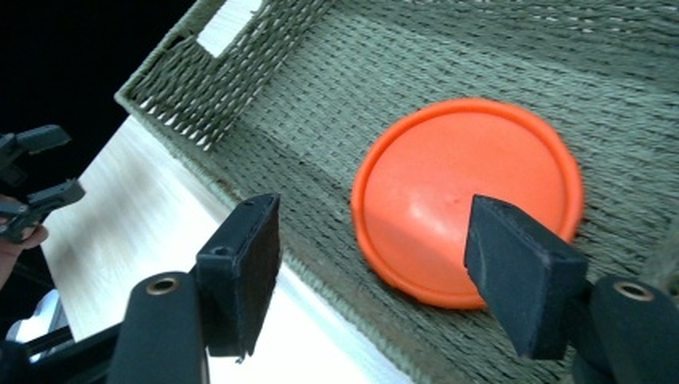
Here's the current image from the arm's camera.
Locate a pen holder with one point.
not in view

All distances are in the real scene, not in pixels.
How far do you reckon point (164, 66) is from point (250, 148)?
4.3 inches

Depth estimate for the orange disc, please.
9.7 inches

Depth to point (442, 136), please.
10.2 inches

Length of the straight line joining point (317, 135) and the basket wall @ (321, 96)?
1.8 inches

